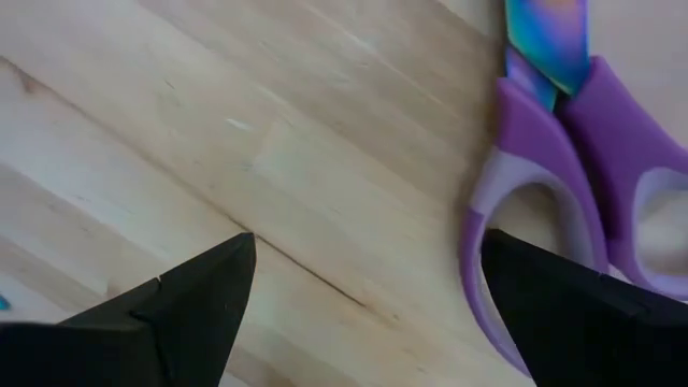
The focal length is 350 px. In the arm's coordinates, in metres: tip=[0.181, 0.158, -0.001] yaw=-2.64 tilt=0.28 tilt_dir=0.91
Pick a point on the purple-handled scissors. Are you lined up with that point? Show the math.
Purple-handled scissors: pixel (634, 160)
Where the gripper would land: (382, 228)
Error right in the picture: about 0.063 m
Error up in the picture: about 0.034 m
Picture right, in the arm's axes = (cos(yaw), sin(yaw)) = (cos(-2.64), sin(-2.64)) = (-0.877, -0.481)
Picture up, in the arm's axes = (-sin(yaw), cos(yaw)) = (0.481, -0.877)
Move = error right * picture right + error up * picture up = 0.063 * (-0.877, -0.481) + 0.034 * (0.481, -0.877) = (-0.039, -0.060) m
Target = tip + move = (0.181, 0.158) + (-0.039, -0.060) = (0.142, 0.098) m
Length of the move = sqrt((-0.039)^2 + (-0.060)^2) = 0.072 m
Lined up (within 0.02 m)? 0.072 >= 0.02, so no
